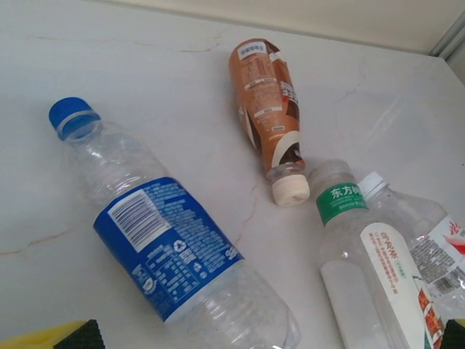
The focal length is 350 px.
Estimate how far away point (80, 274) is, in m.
0.225
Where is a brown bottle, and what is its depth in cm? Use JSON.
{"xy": [267, 105], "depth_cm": 30.7}
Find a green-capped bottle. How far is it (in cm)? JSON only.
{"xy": [368, 289], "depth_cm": 23.3}
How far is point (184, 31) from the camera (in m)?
0.402
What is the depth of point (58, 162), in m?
0.261
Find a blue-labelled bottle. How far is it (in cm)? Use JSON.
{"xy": [171, 253], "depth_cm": 19.9}
